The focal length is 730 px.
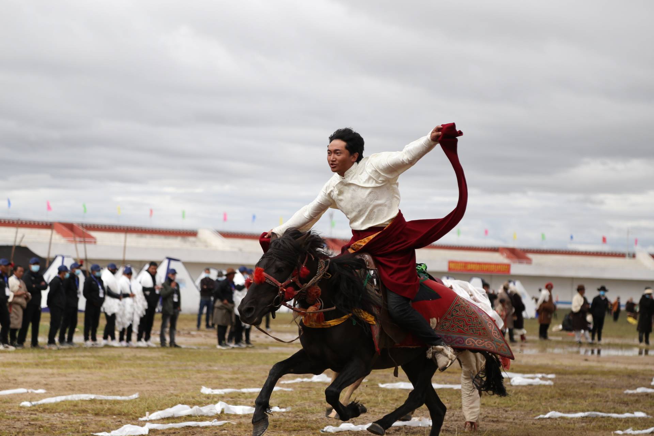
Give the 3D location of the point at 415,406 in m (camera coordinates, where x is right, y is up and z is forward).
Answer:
(0.79, -1.68, 6.51)

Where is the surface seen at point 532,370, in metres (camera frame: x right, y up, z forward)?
(4.25, -3.14, 15.06)

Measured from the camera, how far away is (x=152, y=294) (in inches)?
730

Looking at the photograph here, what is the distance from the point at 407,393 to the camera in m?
10.8

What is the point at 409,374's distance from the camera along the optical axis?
704 cm

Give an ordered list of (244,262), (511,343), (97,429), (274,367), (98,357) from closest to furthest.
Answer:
(274,367), (97,429), (98,357), (511,343), (244,262)

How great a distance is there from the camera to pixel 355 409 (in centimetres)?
600

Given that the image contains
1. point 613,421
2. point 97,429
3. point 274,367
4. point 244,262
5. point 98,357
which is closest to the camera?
point 274,367

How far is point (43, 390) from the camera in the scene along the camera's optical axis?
32.6 ft

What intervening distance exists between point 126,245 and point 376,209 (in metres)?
40.5

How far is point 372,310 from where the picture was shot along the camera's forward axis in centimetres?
604

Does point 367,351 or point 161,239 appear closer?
point 367,351

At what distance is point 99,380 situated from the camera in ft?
37.3

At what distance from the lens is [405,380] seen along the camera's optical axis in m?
12.6

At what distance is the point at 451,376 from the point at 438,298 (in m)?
7.55

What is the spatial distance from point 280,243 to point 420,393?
2.10 m

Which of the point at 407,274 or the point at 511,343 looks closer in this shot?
the point at 407,274

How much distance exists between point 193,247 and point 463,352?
4223cm

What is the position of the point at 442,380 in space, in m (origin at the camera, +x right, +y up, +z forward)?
(2.08, -2.92, 13.11)

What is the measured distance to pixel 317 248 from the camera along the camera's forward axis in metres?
5.91

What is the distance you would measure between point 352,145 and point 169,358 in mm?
10634

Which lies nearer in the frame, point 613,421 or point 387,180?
point 387,180

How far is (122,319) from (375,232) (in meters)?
13.5
